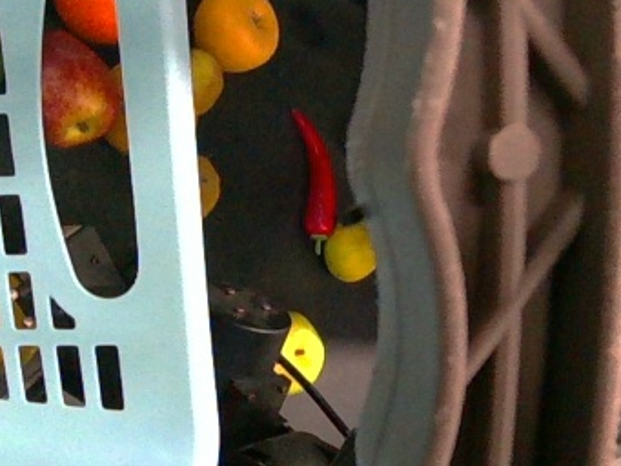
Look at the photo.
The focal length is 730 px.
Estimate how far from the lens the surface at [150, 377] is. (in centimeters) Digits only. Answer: 24.4
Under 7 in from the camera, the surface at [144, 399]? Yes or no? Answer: No.
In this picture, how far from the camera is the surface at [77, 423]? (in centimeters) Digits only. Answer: 25.5
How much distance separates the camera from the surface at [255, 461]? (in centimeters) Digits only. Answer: 34.6
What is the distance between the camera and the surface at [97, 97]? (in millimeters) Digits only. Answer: 533
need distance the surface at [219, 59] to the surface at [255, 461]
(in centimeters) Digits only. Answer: 45.8
